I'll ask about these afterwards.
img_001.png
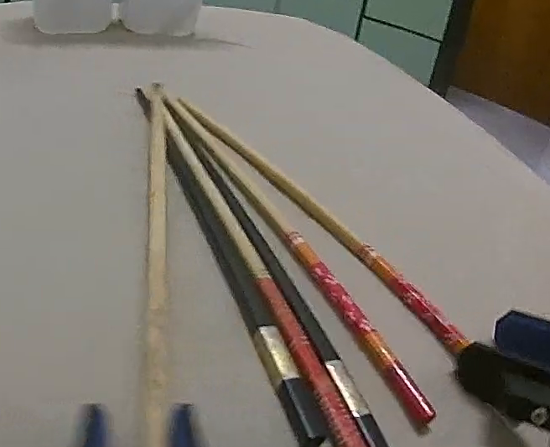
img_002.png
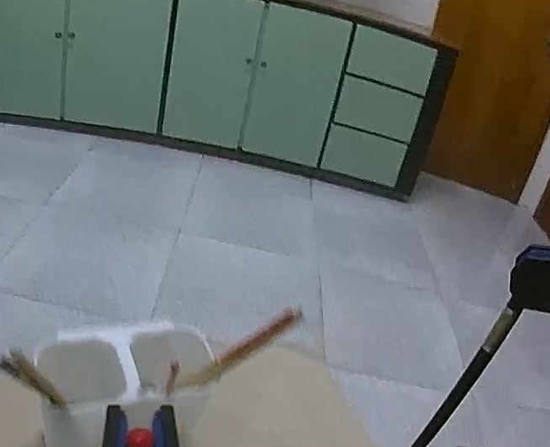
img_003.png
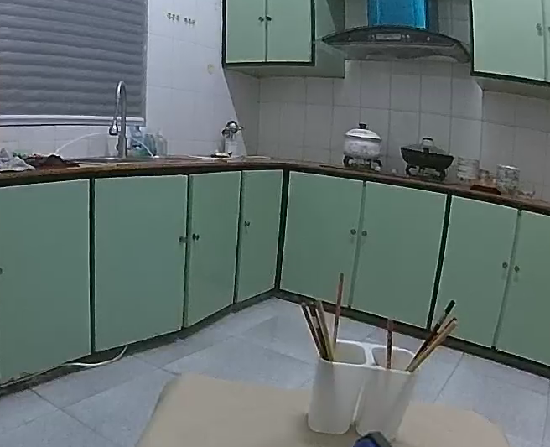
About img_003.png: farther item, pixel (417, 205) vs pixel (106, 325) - Pixel (417, 205)
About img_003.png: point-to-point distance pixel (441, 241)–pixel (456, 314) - 14 in
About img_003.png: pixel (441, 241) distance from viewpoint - 99 in
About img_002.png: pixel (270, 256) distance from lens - 70 in
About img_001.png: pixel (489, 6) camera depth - 100 in
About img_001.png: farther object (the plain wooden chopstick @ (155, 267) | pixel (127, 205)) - Pixel (127, 205)
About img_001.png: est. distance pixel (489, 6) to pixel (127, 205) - 116 in
